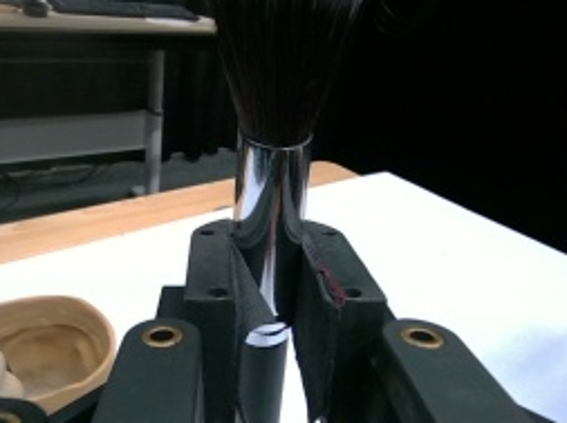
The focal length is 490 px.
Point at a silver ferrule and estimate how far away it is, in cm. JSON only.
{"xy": [272, 166], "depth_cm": 8.6}
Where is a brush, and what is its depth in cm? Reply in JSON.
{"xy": [285, 10], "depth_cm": 7.0}
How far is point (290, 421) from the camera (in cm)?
28.4
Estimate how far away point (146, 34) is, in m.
1.194
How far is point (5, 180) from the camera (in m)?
2.103
